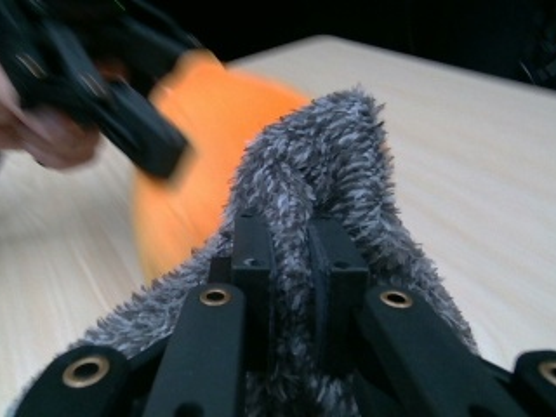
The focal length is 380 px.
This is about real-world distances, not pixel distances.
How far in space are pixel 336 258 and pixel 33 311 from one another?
0.247m

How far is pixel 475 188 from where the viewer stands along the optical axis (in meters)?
0.327

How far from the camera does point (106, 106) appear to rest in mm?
139

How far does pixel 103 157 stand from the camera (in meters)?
0.397

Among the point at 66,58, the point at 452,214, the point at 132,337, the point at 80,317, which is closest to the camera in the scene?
the point at 132,337

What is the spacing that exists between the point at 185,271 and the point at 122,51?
0.157 m

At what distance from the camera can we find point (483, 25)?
1462 mm

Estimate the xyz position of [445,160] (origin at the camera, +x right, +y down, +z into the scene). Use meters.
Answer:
(0.154, -0.044, 0.364)

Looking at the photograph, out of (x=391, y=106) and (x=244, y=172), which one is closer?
(x=244, y=172)

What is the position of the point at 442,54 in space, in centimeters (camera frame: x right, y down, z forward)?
(63.9, -60.3, 153.4)

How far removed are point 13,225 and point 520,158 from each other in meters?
0.458

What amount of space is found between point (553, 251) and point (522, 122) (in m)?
0.199

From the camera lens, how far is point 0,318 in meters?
0.236

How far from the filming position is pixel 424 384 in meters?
0.051

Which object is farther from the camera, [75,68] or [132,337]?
[75,68]

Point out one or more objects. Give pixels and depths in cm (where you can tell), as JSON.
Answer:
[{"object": "cloth", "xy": [320, 164], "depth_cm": 10.0}, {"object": "plush toy", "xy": [212, 131]}]

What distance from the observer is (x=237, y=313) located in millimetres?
63

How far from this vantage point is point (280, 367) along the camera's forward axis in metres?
0.081
